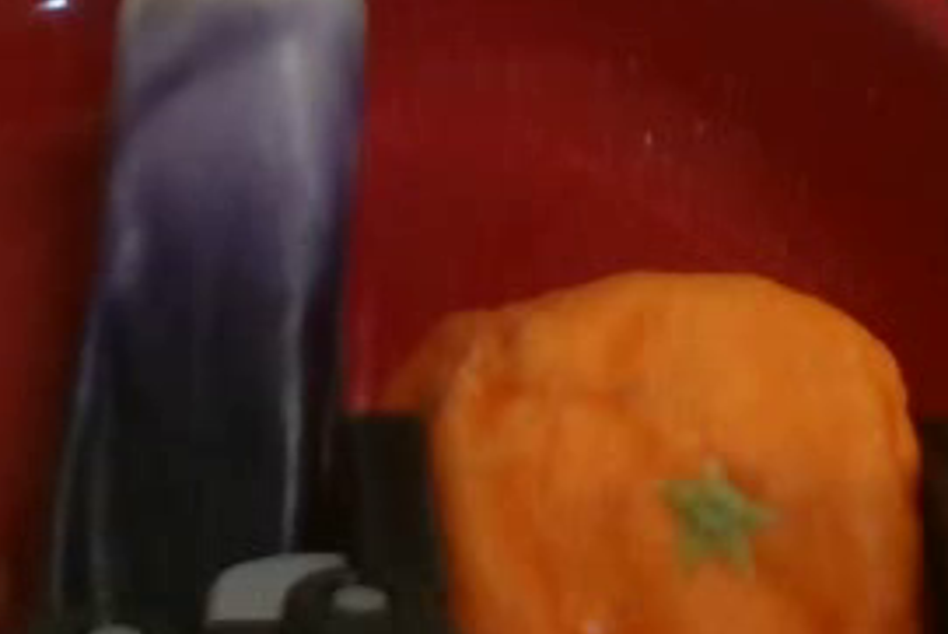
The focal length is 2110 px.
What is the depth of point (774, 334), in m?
0.176
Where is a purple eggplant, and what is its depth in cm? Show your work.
Position in the image: (204, 408)
Edge pixels: (110, 178), (349, 209)
Apparent span = sqrt((349 - 110)^2 + (209 - 178)^2) = 241 px
True span ≈ 2.7 cm
Distance = focal length * true span / apparent span = 2110 * 2.7 / 241 = 23.6 cm
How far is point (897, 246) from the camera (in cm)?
24.7
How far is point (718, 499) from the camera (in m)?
0.165
